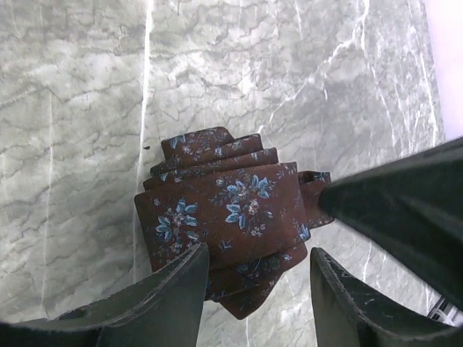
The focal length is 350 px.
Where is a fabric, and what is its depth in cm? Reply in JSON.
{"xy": [221, 192], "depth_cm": 15.5}
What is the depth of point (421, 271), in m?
0.14
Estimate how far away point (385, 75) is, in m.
0.36
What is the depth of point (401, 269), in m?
0.38
